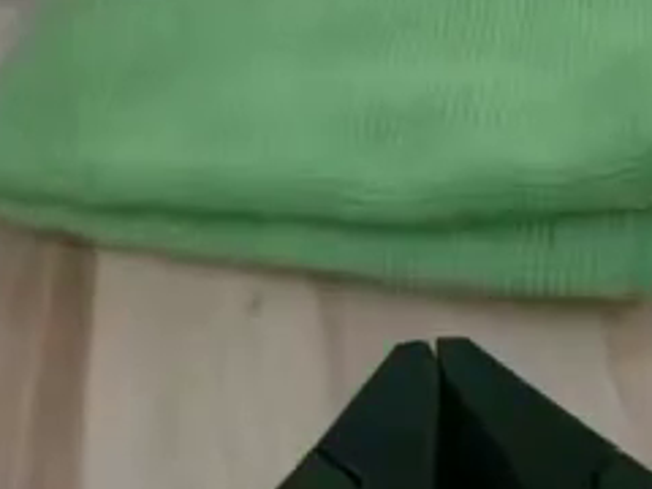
Given the surface at (x=601, y=455) and the surface at (x=319, y=321), return the one farther from the camera. the surface at (x=319, y=321)
Report the depth value at the surface at (x=387, y=150). Give it in inches. No need to be exact. roughly 7 inches
Guess how far the surface at (x=468, y=104) is from the lens. Give it in inches. No need to be exact. roughly 7 inches
How far is the surface at (x=158, y=433) from me, looking through this camera? Give it in inches. No need to be exact. roughly 6 inches
